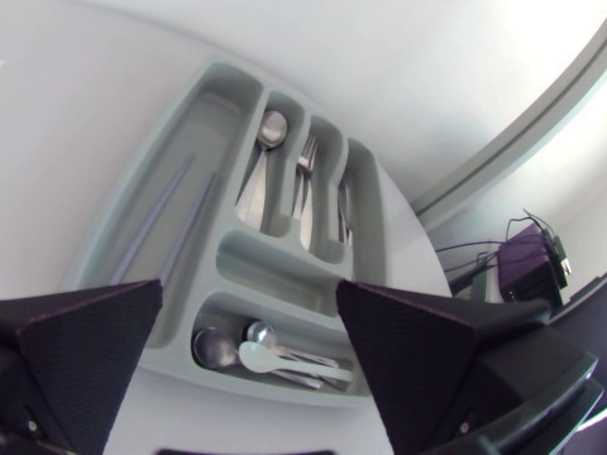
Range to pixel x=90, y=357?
Roughly 0.049 m.
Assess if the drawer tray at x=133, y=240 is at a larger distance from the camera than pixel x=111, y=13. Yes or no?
No.
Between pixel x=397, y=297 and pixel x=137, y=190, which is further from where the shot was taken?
Pixel x=137, y=190.
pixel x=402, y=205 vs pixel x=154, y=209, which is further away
Pixel x=402, y=205.
